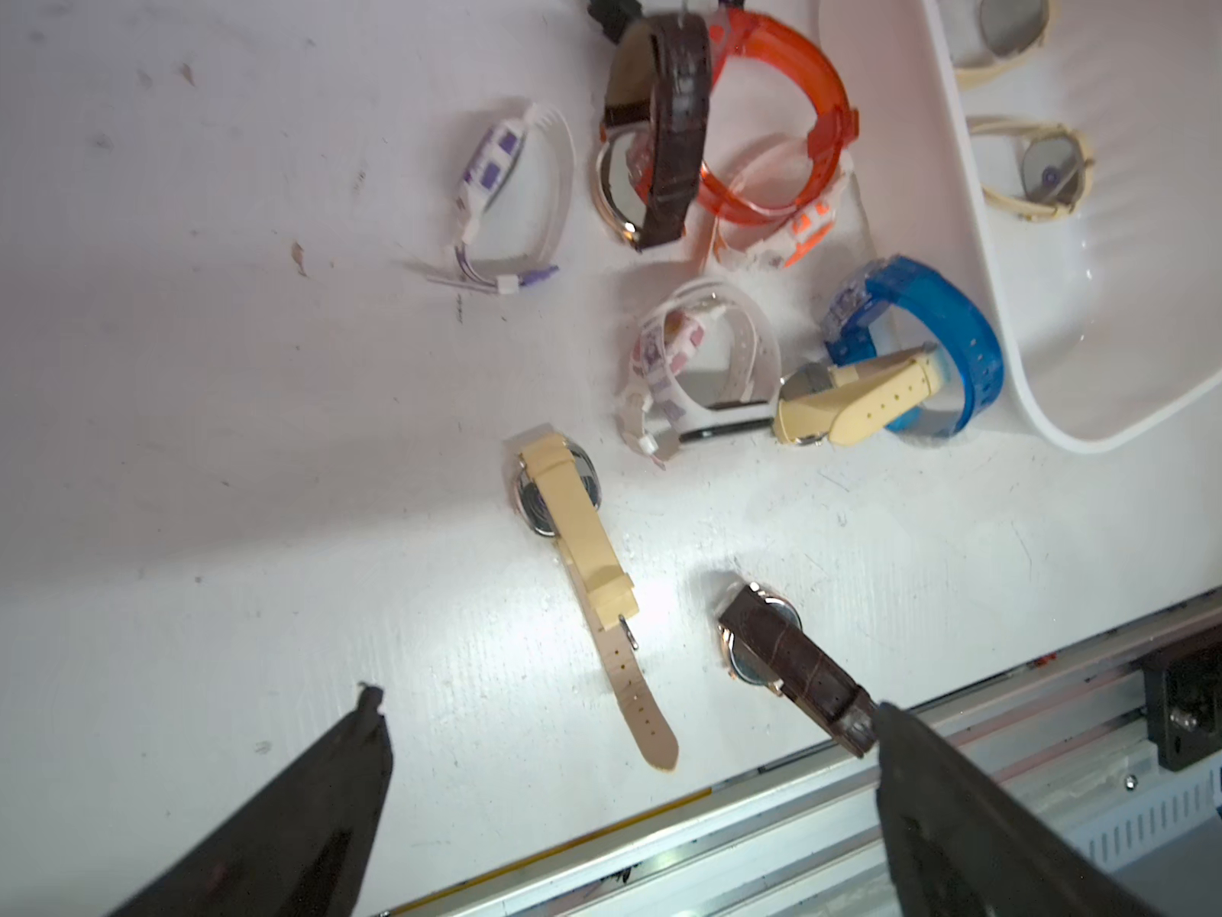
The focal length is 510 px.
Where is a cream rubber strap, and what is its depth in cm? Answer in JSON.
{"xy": [604, 587], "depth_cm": 17.8}
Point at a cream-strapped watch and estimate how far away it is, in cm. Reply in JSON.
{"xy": [1058, 160], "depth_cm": 26.5}
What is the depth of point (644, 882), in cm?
22.9
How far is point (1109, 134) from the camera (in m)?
0.276
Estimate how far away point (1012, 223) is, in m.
0.277
